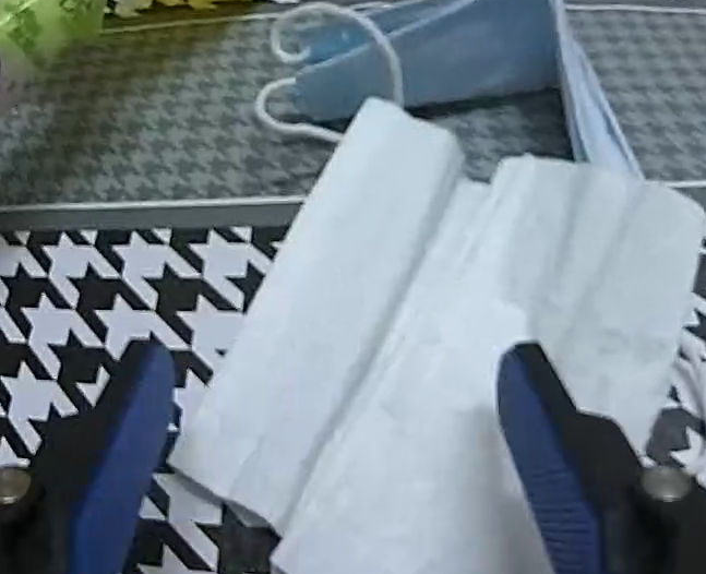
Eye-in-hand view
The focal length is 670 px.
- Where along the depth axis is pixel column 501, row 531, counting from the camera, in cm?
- Around 13.2 cm.
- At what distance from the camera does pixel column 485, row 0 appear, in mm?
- The depth is 183 mm.
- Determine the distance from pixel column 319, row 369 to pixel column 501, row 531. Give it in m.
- The distance is about 0.057 m.
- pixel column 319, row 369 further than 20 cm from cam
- nope
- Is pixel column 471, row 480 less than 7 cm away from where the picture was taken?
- nope
